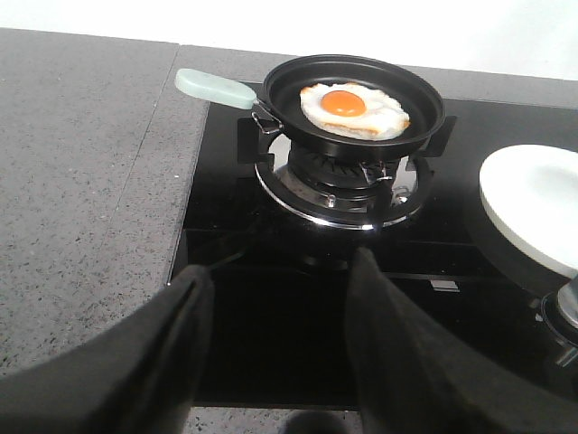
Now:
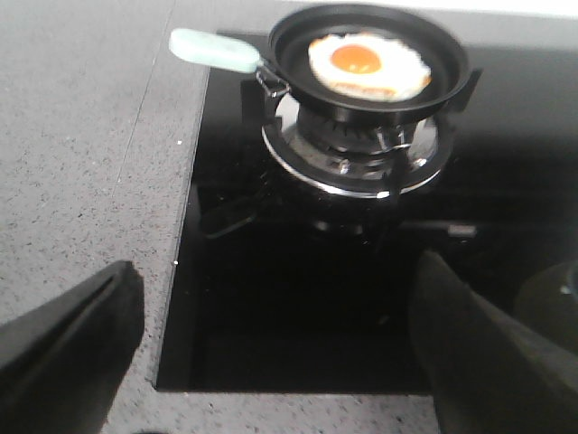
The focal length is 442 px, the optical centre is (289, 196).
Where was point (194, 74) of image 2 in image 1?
[193, 117]
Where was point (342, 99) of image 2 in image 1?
[330, 135]
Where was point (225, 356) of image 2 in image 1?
[214, 373]
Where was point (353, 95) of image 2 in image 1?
[340, 133]
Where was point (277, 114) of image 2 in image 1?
[270, 152]
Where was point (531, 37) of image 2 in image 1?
[502, 95]
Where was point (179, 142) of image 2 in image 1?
[176, 176]
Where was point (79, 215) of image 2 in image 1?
[77, 239]
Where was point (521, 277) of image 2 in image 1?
[498, 305]
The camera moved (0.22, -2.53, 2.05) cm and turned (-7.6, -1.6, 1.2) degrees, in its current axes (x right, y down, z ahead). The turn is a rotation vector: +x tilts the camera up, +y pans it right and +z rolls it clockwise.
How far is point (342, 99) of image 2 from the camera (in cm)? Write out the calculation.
Same point in image 1: (330, 135)
Lens distortion: small
Corrected for the turn = (330, 135) rotated by (7.6, 1.6, -1.2) degrees = (342, 72)
Parallax in y = 72 - 99 = -27 px
Pixels from centre = 72 - 196 = -124 px
Depth = (focal length * move down - pixels from centre * move ahead) / parallax = (442 * (-2.53) - (-124) * 2.05) / (-27) = (-1118.26 - (-254.2)) / (-27) = -864.06 / (-27) = 32.0 cm
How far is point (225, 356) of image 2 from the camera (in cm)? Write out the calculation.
Same point in image 1: (214, 373)
Lens distortion: small
Corrected for the turn = (214, 373) rotated by (7.6, 1.6, -1.2) degrees = (233, 309)
Parallax in y = 309 - 356 = -47 px
Pixels from centre = 309 - 196 = 113 px
Depth = (focal length * move down - pixels from centre * move ahead) / parallax = (442 * (-2.53) - 113 * 2.05) / (-47) = (-1118.26 - 231.65) / (-47) = -1349.91 / (-47) = 28.7 cm
